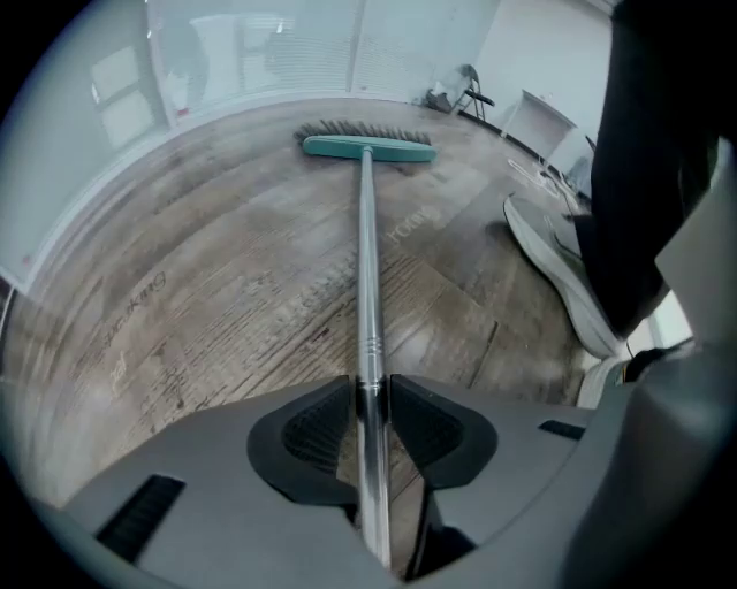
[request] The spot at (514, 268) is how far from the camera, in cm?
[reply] 18.2 cm.
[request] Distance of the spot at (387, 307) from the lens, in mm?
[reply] 133 mm.
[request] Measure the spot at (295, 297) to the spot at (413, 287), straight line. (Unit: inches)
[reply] 3.8 in.
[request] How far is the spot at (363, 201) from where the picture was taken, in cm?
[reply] 16.5 cm.
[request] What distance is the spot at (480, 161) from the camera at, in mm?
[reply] 397 mm.
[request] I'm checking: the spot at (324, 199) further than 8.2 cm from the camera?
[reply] Yep.
